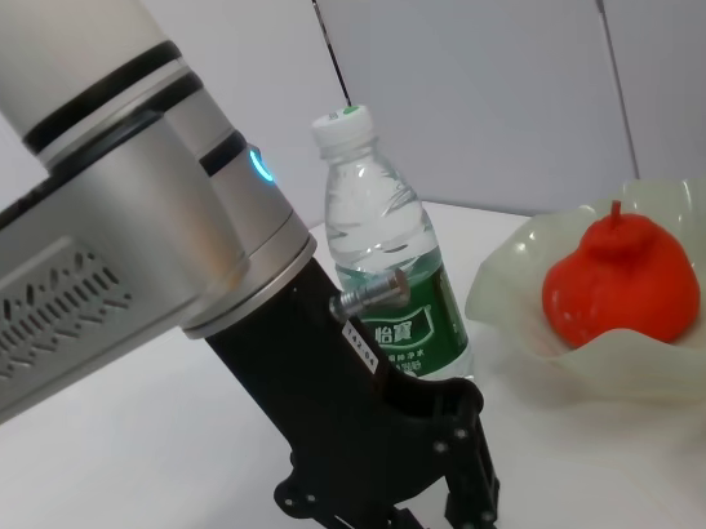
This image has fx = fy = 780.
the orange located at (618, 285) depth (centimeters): 42.5
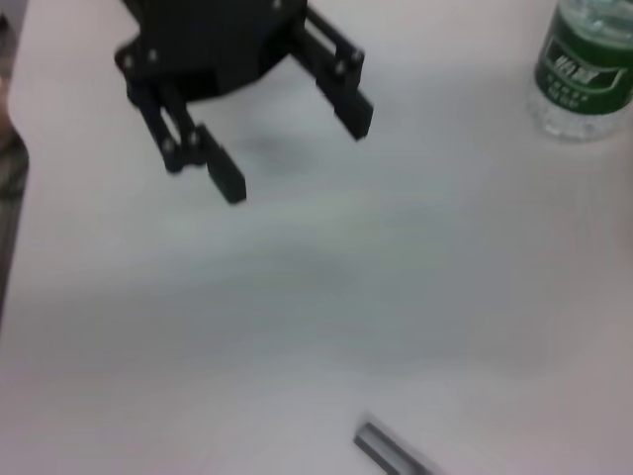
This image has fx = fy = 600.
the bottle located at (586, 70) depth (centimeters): 31.9
